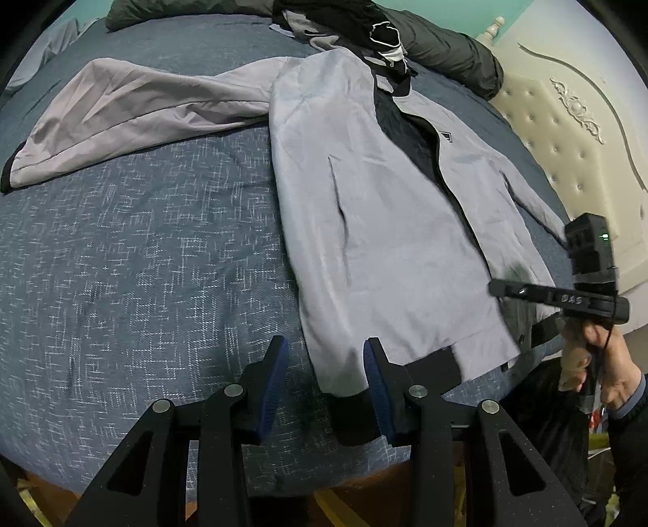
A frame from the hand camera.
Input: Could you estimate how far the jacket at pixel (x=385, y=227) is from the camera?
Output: 246 millimeters
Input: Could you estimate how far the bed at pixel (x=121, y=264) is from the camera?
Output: 151 millimeters
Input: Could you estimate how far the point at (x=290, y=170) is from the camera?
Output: 219 millimeters
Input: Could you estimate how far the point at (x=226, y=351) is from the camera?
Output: 159 millimeters
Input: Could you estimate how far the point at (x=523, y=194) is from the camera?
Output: 474 millimeters
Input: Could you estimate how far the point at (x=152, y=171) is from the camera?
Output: 190 millimeters
